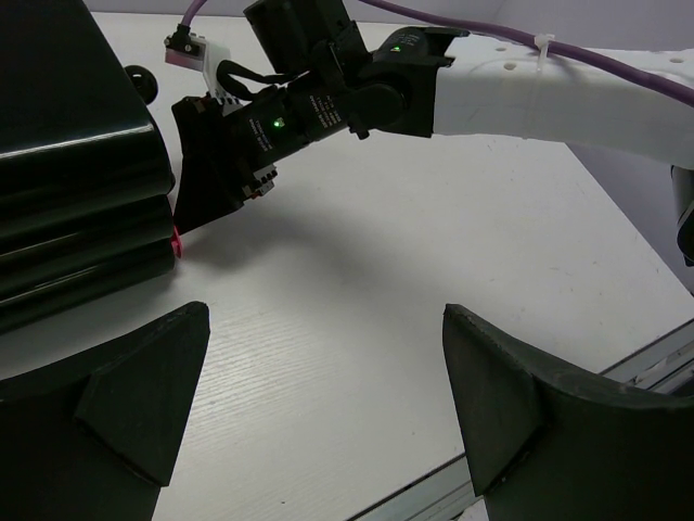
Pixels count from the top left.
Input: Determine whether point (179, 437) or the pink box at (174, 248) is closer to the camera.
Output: Point (179, 437) sits closer.
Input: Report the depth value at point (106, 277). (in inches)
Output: Roughly 13.9 inches from the viewpoint.
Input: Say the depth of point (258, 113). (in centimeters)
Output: Approximately 34.3 centimeters.
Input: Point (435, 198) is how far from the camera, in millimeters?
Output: Close to 592 millimeters.
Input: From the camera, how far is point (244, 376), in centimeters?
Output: Somewhere near 39.4 centimeters.
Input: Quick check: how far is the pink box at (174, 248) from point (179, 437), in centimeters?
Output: I get 31.1 centimeters.
